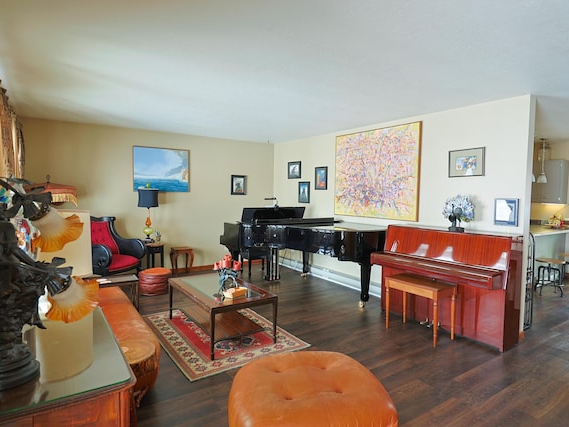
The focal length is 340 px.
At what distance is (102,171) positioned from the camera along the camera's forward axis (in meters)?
5.50

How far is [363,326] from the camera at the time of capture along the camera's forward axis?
12.5 feet

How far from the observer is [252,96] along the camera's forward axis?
3709mm

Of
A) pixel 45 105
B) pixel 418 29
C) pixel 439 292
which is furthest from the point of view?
pixel 45 105

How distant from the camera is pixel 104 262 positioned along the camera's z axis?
4.56m

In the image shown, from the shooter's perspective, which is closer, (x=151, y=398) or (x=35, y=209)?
(x=35, y=209)

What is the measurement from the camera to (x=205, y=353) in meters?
3.12

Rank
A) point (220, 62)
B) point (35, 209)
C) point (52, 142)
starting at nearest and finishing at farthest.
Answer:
1. point (35, 209)
2. point (220, 62)
3. point (52, 142)

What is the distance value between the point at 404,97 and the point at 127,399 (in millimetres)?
3600

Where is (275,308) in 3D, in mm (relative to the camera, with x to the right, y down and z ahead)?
(-87, 918, 3330)

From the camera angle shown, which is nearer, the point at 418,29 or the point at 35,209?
the point at 35,209

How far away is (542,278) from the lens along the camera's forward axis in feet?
18.4

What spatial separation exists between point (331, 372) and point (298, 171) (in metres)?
4.93

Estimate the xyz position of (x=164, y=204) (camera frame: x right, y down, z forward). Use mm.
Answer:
(-2111, -159, 6050)

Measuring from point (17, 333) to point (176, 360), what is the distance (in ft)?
6.65

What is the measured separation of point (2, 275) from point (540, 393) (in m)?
3.37

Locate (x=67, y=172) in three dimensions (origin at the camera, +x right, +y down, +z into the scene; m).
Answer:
(-3.31, -0.63, 5.24)

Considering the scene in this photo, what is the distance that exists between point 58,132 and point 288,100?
367 centimetres

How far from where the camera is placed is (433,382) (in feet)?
8.85

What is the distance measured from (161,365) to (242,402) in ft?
5.06

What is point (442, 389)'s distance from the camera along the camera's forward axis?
2607 mm

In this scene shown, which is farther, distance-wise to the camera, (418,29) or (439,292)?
(439,292)

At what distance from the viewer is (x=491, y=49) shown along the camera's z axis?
2410mm
